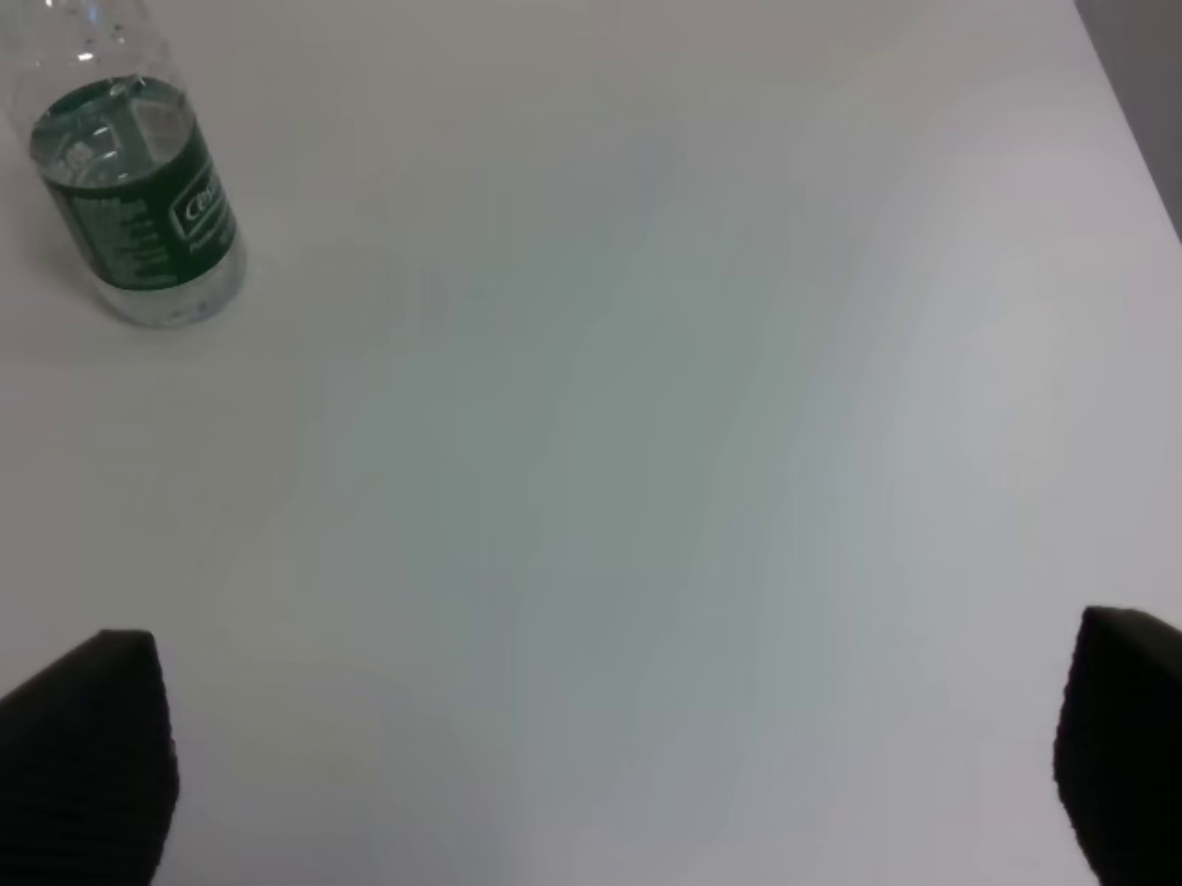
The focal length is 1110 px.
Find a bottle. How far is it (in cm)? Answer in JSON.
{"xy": [96, 106], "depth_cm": 37.1}
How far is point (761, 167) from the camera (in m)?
0.504
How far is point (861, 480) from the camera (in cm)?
40.5
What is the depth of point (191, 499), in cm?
39.6
